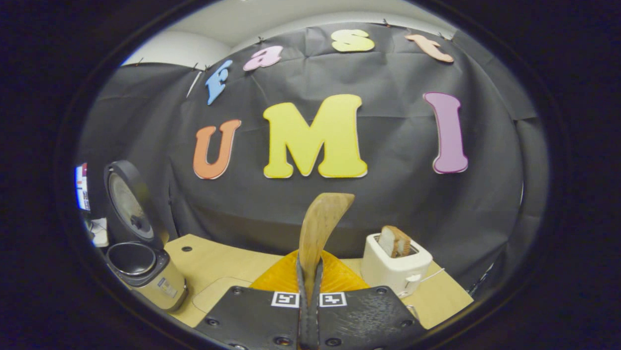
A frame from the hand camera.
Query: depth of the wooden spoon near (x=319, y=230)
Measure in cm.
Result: 10.3 cm.
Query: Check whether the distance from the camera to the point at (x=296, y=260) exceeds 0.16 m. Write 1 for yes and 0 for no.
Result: 0
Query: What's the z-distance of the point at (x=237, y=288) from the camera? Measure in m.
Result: 0.059 m.
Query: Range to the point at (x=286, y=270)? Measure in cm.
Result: 9.4 cm.
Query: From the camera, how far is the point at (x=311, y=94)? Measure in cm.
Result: 53.3 cm.
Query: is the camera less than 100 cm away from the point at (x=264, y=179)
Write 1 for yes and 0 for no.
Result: 1
